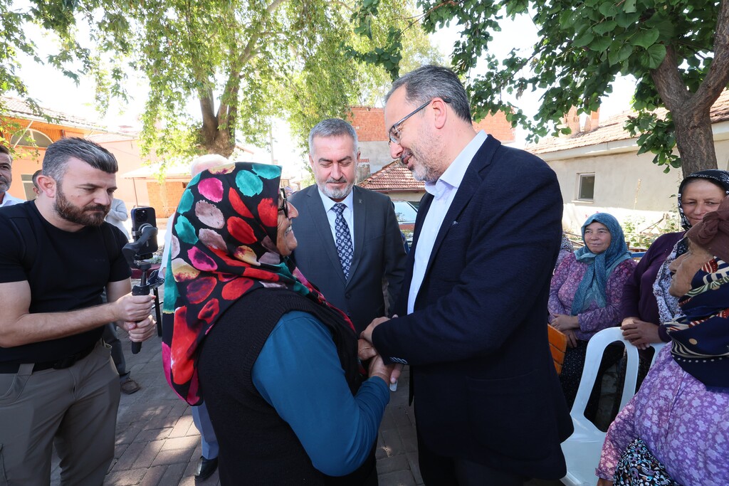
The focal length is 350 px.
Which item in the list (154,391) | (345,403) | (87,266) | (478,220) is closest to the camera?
(345,403)

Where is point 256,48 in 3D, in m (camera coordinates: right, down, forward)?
(-2.70, -4.89, 8.83)

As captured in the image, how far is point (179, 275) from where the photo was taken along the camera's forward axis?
1.09 meters

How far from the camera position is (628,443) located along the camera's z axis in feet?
5.76

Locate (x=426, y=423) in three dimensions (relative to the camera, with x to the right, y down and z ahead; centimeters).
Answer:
(26, 76, 147)

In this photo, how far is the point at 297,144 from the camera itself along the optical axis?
13828 millimetres

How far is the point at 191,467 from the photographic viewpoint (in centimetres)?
278

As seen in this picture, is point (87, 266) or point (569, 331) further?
point (569, 331)

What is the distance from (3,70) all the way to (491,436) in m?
7.90

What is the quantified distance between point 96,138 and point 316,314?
35307 millimetres

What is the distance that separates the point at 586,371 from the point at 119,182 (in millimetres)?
32402

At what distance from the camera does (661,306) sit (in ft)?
7.31

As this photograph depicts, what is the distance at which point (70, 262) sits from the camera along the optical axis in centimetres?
187

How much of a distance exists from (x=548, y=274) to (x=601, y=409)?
87.1 inches

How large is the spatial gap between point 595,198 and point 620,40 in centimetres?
949

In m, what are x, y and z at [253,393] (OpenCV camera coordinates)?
(-0.32, 0.43, 1.02)

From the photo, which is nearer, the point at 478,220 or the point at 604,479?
the point at 478,220

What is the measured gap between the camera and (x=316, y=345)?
1025 millimetres

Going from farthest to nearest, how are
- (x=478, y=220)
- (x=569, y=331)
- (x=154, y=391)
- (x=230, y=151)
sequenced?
(x=230, y=151) → (x=154, y=391) → (x=569, y=331) → (x=478, y=220)

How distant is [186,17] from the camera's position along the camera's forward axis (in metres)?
7.18

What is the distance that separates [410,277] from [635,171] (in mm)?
10252

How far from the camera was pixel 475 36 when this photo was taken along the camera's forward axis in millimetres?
3803

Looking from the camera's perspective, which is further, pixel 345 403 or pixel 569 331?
pixel 569 331
